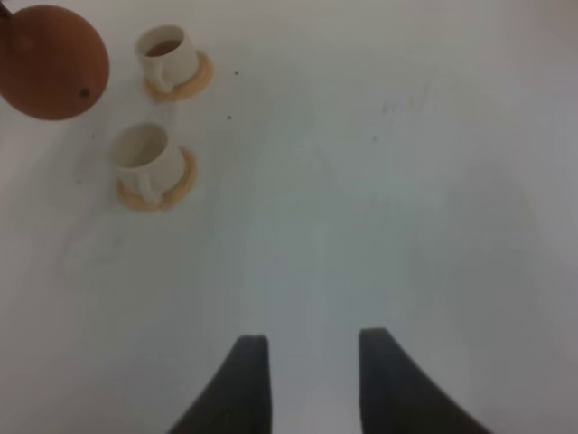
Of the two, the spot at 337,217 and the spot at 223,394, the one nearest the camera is the spot at 223,394.
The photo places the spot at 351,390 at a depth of 29.3 cm.
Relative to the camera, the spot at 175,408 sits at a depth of 30.6 cm.
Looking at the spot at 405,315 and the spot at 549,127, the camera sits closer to the spot at 405,315.
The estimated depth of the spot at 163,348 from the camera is 33.0 cm.
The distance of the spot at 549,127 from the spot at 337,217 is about 15.8 cm.
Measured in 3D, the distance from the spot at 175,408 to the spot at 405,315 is 14.0 cm.
